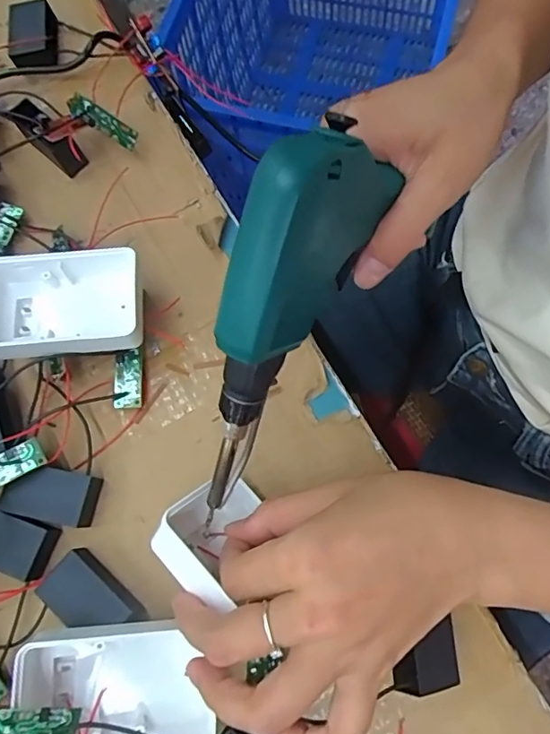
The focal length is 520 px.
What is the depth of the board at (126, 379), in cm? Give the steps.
Edges: (129, 350), (127, 409)
Real size ≈ 3.6 cm
Size in pixels = √((129 − 127)² + (409 − 350)²) = 59 px
Distance = focal length × real size ÷ size in pixels = 520 × 3.6 ÷ 59 = 31.7 cm
